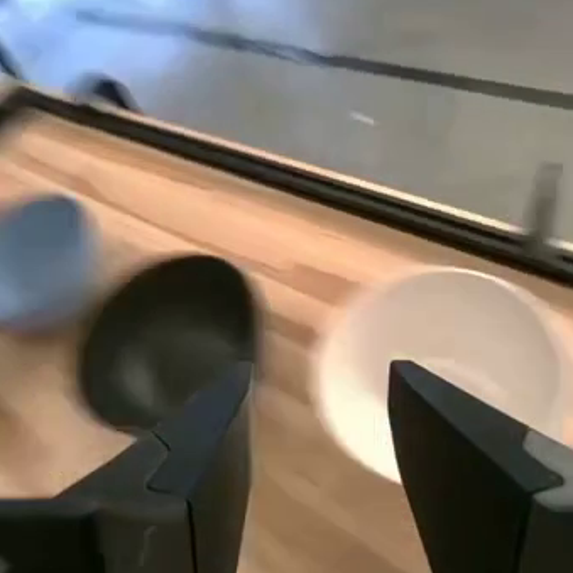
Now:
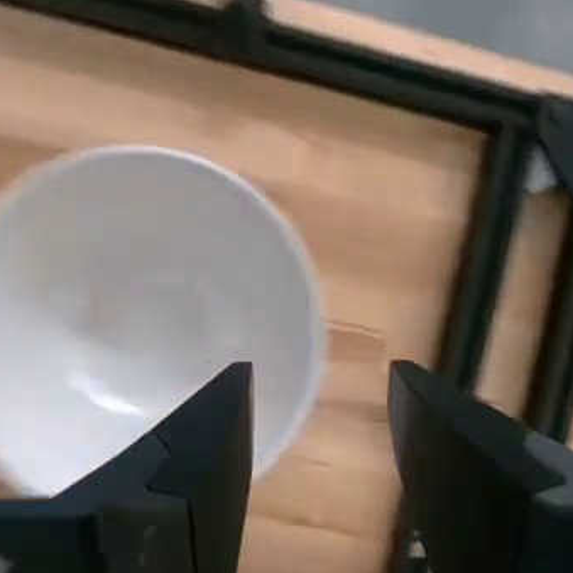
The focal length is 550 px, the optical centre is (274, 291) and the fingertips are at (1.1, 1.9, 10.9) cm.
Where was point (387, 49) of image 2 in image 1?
out of view
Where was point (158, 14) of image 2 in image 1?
[481, 235]
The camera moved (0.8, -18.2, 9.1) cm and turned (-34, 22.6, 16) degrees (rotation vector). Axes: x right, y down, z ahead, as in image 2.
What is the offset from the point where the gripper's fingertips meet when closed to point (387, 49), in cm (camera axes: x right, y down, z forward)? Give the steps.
Match in image 1: out of view, so can't triangulate
Depth ≈ 29.2 cm
Right of the camera = (x - centre x) * depth / focal length = (387 - 274) * 29.2 / 550 = 6.0 cm
Down from the camera = (y - centre y) * depth / focal length = (49 - 291) * 29.2 / 550 = -12.8 cm
Offset = (right, down, depth) - fingertips = (6.0, -12.8, 29.2) - (1.1, 1.9, 10.9) = (4.9, -14.7, 18.3) cm
Between the fingers? no
